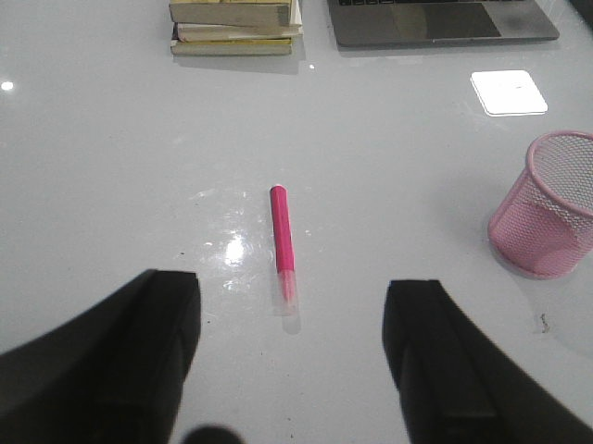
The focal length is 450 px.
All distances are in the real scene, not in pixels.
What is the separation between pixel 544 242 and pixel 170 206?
0.331 metres

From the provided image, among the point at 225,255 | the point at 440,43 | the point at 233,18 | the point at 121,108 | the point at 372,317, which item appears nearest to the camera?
the point at 372,317

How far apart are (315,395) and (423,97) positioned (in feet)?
1.199

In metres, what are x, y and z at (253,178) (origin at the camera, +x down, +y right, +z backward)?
(-0.024, -0.045, -0.466)

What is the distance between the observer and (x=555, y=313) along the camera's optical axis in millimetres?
385

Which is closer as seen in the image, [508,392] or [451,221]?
[508,392]

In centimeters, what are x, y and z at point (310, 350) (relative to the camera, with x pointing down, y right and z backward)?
(11.8, 1.1, -36.0)

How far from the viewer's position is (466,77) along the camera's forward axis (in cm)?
57.0

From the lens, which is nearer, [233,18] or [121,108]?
[121,108]

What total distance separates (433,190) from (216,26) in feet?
1.087

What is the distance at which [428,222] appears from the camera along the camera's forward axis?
1.436 ft

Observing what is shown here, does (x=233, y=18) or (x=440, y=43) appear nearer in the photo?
(x=233, y=18)

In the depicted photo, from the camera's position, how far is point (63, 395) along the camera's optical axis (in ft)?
0.225

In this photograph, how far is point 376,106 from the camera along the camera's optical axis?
1.756 feet

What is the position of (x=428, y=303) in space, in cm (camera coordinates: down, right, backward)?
(2.3, 2.9, -10.1)

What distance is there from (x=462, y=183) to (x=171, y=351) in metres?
0.429

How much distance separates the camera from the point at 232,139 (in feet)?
1.634

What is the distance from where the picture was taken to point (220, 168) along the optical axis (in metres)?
0.472

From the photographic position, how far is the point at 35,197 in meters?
0.444

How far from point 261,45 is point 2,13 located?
0.376 meters

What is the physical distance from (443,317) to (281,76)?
19.91 inches

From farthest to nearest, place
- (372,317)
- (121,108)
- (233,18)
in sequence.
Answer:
(233,18)
(121,108)
(372,317)

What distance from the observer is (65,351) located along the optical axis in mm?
77
